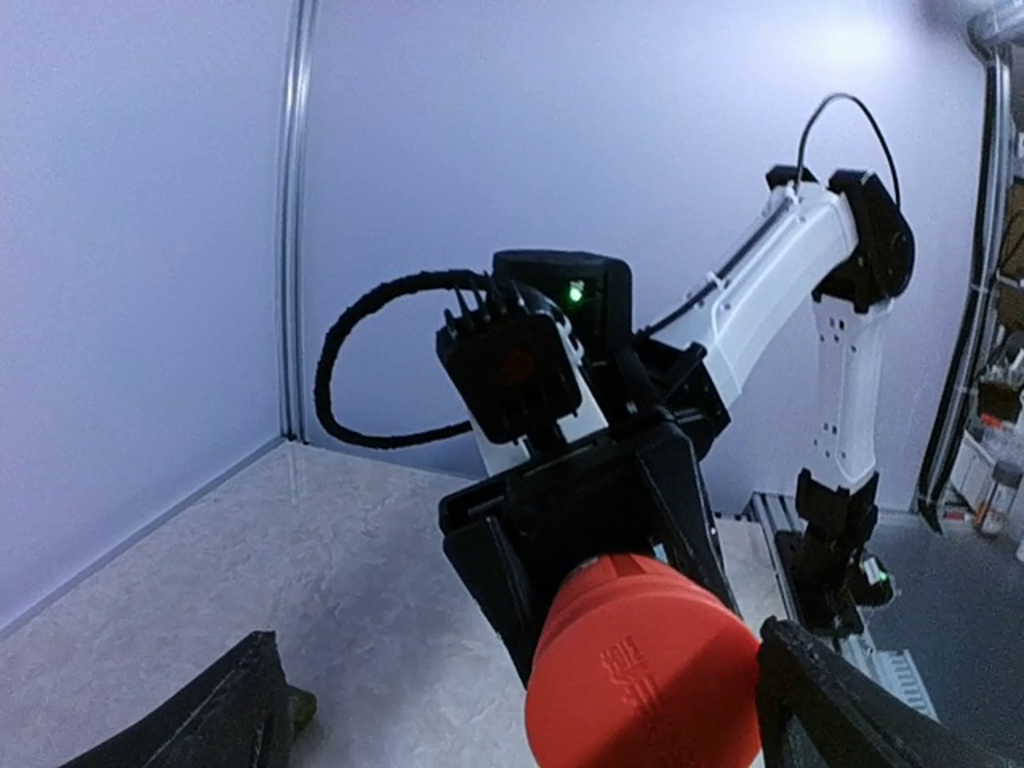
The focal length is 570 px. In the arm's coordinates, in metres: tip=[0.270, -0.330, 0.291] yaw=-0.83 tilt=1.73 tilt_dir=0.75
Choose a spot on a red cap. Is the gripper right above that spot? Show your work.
Red cap: pixel (645, 664)
Going straight down, the gripper lands at: (517, 706)
Offset right in the picture ≈ 0.025 m
Offset up in the picture ≈ 0.003 m
Picture right, in the arm's axes = (cos(yaw), sin(yaw)) = (cos(-0.83), sin(-0.83)) = (0.675, -0.738)
Picture up, in the arm's axes = (-sin(yaw), cos(yaw)) = (0.738, 0.675)
Move = offset right × picture right + offset up × picture up = 0.025 × (0.675, -0.738) + 0.003 × (0.738, 0.675) = (0.019, -0.016) m
Target = tip + move = (0.270, -0.330) + (0.019, -0.016) = (0.289, -0.346) m
Length of the move = √(0.019² + (-0.016)²) = 0.025 m
Lined up (within 0.02 m)? 0.025 ≥ 0.02, so no
